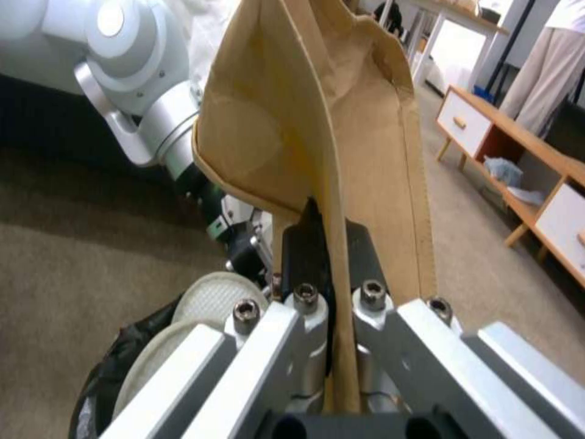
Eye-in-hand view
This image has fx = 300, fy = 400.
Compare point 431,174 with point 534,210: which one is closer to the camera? point 534,210
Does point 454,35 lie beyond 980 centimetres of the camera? no
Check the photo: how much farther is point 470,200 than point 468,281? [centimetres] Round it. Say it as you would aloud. sixty-two centimetres
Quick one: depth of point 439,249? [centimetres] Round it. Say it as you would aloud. one hundred thirty-three centimetres
